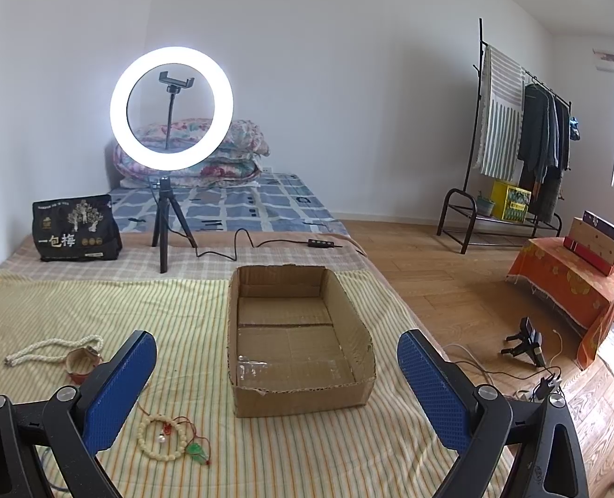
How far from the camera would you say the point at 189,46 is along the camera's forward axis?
4.402ft

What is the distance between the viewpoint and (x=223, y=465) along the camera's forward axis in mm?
224

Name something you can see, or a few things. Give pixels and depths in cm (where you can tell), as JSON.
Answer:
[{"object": "bracelet", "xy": [161, 438]}, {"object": "empty cardboard box", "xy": [299, 374], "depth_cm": 35.1}]

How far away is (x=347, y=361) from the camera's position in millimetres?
381

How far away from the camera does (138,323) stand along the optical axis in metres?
0.392

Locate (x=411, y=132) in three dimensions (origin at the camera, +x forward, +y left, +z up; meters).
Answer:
(1.860, -0.764, 0.825)

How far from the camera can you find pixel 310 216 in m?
1.049

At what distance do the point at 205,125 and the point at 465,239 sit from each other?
167.7 cm

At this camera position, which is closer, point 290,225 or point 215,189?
point 290,225

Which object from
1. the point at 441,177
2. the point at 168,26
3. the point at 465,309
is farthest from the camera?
the point at 441,177

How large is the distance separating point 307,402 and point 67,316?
0.420m

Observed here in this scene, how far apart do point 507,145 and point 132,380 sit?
91.25 inches

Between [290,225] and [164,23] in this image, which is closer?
[290,225]

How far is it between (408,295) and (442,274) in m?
0.358

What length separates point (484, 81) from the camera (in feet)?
4.683

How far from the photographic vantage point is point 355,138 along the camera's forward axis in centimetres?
181.3

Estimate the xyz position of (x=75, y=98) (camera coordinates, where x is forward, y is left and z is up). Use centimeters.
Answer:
(70.2, 84.1, 57.1)

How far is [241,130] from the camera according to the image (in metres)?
1.192
